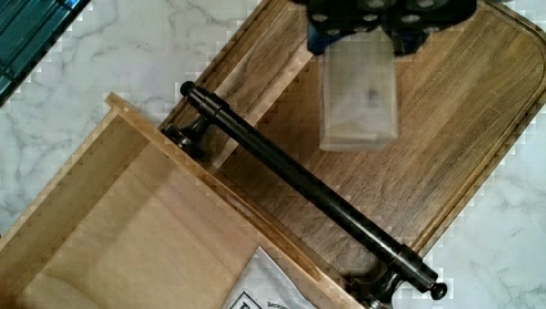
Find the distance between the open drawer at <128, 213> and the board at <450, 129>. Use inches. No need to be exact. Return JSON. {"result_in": 14}
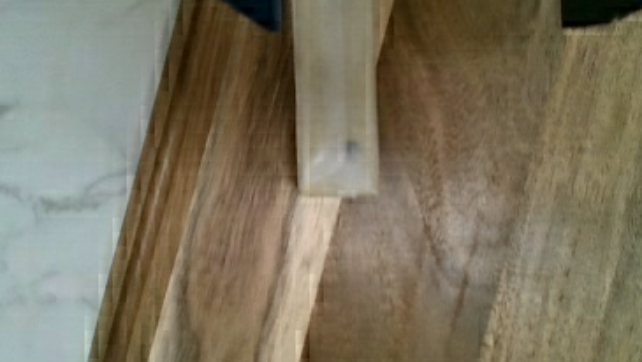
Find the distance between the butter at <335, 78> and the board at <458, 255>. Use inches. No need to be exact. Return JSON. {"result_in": 4}
